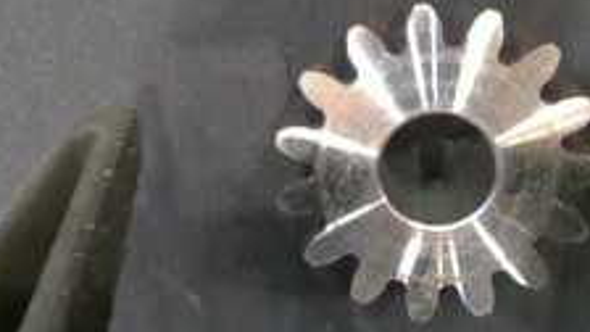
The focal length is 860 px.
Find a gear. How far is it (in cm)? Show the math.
Position in the image: (438, 156)
Edge pixels: (426, 5), (451, 286)
Span in the image = sqrt((451 - 426)^2 + (286 - 5)^2) = 282 px
Actual span: about 3.9 cm
Distance from the camera = focal length * actual span / span in the image = 860 * 3.9 / 282 = 11.9 cm
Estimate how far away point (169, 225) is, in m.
0.140
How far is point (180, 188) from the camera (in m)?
0.138
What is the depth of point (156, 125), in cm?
13.5
